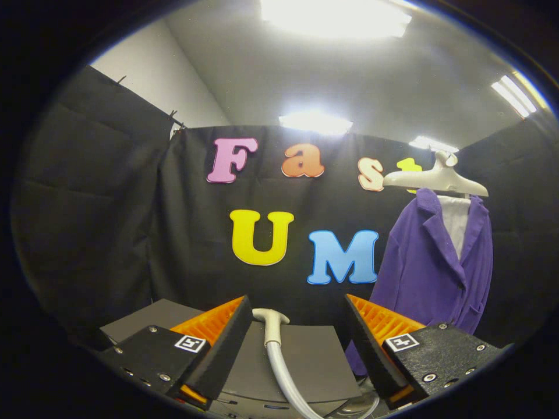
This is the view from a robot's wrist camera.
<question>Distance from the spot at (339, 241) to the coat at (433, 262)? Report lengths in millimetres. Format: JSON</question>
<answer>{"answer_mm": 613}</answer>
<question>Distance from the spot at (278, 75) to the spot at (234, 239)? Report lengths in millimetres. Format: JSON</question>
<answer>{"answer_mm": 2051}</answer>
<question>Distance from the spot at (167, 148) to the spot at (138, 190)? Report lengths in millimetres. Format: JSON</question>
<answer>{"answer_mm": 368}</answer>
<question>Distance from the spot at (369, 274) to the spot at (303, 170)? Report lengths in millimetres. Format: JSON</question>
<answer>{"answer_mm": 741}</answer>
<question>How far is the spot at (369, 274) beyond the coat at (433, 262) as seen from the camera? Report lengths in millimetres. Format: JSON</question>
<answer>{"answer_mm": 529}</answer>
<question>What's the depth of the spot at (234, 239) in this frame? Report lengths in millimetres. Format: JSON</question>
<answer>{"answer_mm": 930}</answer>
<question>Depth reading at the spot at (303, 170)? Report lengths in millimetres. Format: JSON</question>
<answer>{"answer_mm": 1047}</answer>
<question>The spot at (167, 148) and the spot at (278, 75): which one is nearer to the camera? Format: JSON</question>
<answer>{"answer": "spot at (167, 148)"}</answer>
